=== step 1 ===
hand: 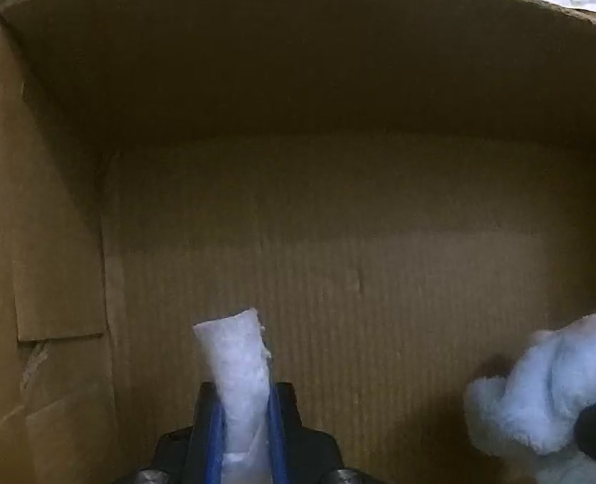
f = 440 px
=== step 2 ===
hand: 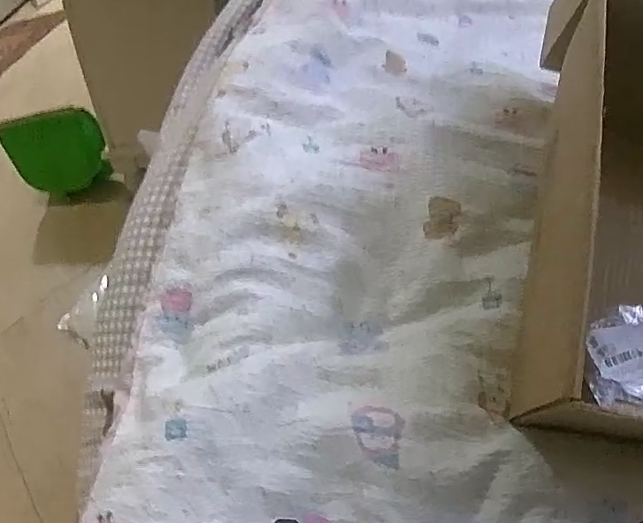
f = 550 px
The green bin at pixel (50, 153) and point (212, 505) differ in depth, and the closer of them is point (212, 505).
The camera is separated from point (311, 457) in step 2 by 21.0 cm.
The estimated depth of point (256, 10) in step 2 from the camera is 41.7 cm.
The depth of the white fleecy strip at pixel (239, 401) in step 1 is 11.1 cm.
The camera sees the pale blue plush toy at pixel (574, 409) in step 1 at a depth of 12.4 cm.
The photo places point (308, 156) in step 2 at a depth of 31.7 cm.
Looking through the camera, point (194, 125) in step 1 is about 16.7 cm away.
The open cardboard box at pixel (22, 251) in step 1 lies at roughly 9.6 cm from the camera.
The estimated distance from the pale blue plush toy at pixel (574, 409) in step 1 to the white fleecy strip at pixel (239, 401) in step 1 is 11.5 cm.
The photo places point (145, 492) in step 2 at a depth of 20.1 cm.
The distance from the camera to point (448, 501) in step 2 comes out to 19.2 cm.
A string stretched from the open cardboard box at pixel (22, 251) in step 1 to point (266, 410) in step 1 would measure 7.8 cm.
